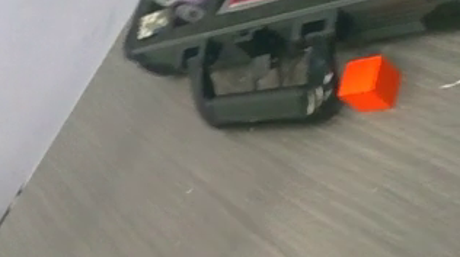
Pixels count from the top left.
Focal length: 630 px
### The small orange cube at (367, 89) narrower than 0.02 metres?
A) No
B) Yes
A

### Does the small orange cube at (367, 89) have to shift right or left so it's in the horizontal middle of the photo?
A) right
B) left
B

